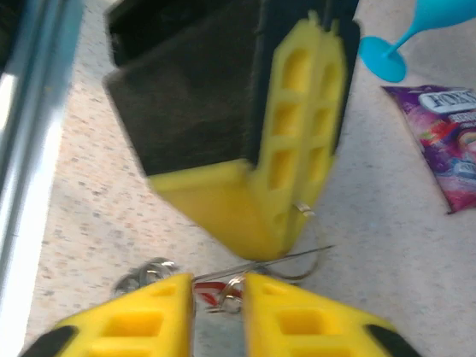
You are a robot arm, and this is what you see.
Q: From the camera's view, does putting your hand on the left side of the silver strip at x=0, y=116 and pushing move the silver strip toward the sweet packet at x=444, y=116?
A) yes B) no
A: A)
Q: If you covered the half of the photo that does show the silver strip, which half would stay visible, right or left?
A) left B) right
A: B)
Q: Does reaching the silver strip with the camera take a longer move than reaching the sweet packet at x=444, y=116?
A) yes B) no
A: B)
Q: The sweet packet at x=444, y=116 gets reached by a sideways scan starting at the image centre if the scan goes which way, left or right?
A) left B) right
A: B)
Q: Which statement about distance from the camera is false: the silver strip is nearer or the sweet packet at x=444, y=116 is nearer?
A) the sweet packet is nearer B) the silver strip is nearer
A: A)
